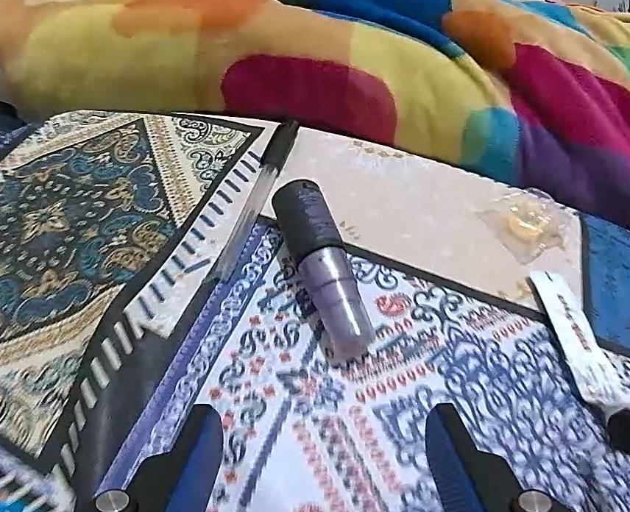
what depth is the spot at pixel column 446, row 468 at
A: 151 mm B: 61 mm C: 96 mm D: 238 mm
C: 96 mm
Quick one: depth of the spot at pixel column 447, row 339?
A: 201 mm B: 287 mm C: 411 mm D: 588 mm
A: 201 mm
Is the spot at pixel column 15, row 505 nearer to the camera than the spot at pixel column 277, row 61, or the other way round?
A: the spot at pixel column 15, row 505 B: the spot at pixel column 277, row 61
A: the spot at pixel column 15, row 505
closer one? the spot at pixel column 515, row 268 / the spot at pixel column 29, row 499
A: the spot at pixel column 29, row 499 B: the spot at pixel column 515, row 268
A: the spot at pixel column 29, row 499
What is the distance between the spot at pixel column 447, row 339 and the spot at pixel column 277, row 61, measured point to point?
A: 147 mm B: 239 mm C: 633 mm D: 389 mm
B: 239 mm
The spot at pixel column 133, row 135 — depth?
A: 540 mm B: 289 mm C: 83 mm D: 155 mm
B: 289 mm
